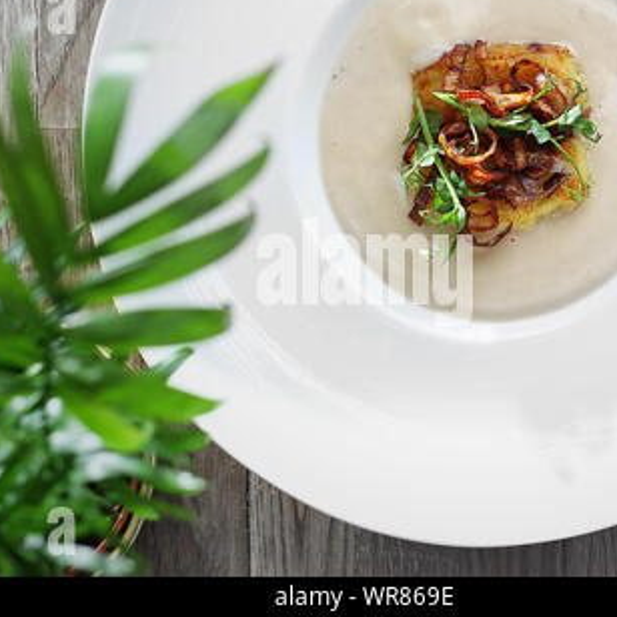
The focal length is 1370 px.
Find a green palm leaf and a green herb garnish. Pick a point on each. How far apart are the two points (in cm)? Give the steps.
Green palm leaf: at (187, 143), depth ≈ 38.6 cm
Green herb garnish: at (537, 127), depth ≈ 54.7 cm
Gap across the image ≈ 12.2 cm
Depth gap = 54.7 - 38.6 = 16.1 cm
Straight-line distance = sqrt(gap across the image^2 + depth gap^2) = sqrt(12.2^2 + 16.1^2) = 20.2 cm
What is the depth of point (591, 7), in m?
0.56
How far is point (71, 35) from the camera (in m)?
0.56
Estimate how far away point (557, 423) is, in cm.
53.5
